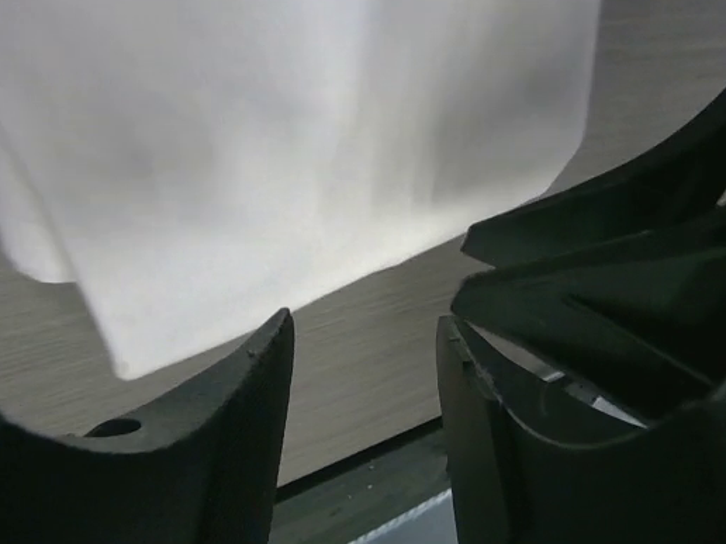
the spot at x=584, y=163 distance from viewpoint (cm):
36
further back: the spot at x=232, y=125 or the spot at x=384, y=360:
spot at x=384, y=360
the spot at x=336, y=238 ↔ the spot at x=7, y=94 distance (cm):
13
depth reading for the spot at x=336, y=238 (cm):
24
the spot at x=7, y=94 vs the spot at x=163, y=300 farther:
spot at x=163, y=300
